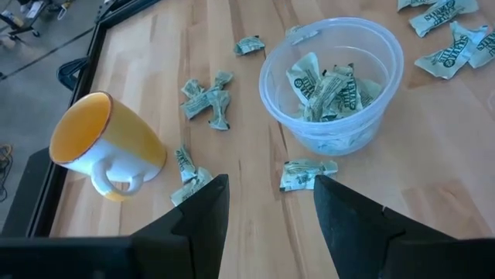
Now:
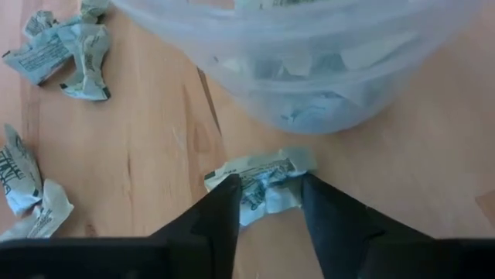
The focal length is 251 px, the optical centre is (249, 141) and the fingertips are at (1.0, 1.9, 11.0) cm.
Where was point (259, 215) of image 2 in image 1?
[301, 187]
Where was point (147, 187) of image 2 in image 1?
[248, 175]
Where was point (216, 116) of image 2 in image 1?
[285, 143]
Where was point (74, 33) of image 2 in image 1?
[214, 95]
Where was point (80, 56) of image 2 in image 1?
[217, 107]
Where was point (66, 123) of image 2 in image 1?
[205, 140]
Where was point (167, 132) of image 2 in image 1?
[259, 149]
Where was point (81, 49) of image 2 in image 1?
[218, 104]
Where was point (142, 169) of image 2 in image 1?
[246, 166]
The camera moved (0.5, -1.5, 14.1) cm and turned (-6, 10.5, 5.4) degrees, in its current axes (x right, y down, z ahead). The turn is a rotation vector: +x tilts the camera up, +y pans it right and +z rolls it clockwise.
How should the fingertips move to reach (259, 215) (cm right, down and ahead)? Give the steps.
In image 1: (301, 187)
Lens distortion: small
Without the rotation = (301, 187) rotated by (6, -10.5, -5.4) degrees = (257, 157)
Parallax in y = 157 − 215 = -58 px
Pixels from centre = 157 − 141 = 16 px
Depth = (focal length × move down − pixels from centre × move ahead) ÷ parallax = (251 × (-1.5) − 16 × 14.1) ÷ (-58) = (-376.5 − 225.6) ÷ (-58) = -602.1 ÷ (-58) = 10.4 cm
Right of the camera = (x − centre x) × depth ÷ focal length = (259 − 249) × 10.4 ÷ 251 = 0.4 cm
Down from the camera = (y − centre y) × depth ÷ focal length = (215 − 141) × 10.4 ÷ 251 = 3.1 cm
Offset = (right, down, depth) − fingertips = (0.4, 3.1, 10.4) − (1.0, 1.9, 11.0) = (-0.6, 1.2, -0.6) cm
Would the fingertips close on that exact spot? yes
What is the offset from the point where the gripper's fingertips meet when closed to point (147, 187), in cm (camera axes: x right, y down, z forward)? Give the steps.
In image 1: (248, 175)
Lens distortion: small
Without the rotation = (248, 175) rotated by (6, -10.5, -5.4) degrees = (204, 151)
Parallax in x = 204 − 147 = 57 px
Pixels from centre = 204 − 249 = -45 px
Depth = (focal length × move right − pixels from centre × move ahead) ÷ parallax = (251 × 0.5 − (-45) × 14.1) ÷ 57 = (125.5 − (-634.5)) ÷ 57 = 760 ÷ 57 = 13.3 cm
Right of the camera = (x − centre x) × depth ÷ focal length = (147 − 249) × 13.3 ÷ 251 = -5.4 cm
Down from the camera = (y − centre y) × depth ÷ focal length = (187 − 141) × 13.3 ÷ 251 = 2.4 cm
Offset = (right, down, depth) − fingertips = (-5.4, 2.4, 13.3) − (1.0, 1.9, 11.0) = (-6.4, 0.5, 2.3) cm
Would the fingertips close on that exact spot? no
